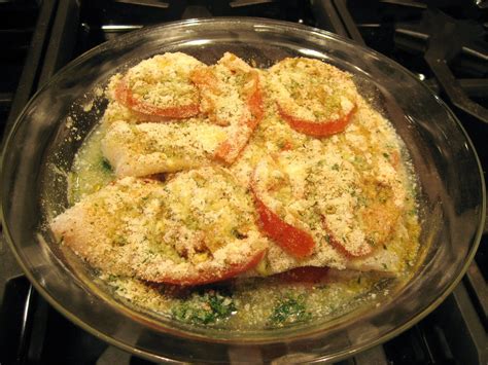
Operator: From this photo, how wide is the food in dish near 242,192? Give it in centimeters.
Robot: 19.8 cm.
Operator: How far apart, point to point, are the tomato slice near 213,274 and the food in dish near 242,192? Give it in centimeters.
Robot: 5.4 cm.
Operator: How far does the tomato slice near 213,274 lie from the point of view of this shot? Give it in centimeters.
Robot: 39.9 cm.
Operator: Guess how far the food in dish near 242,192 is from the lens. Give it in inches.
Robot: 16.9 in.
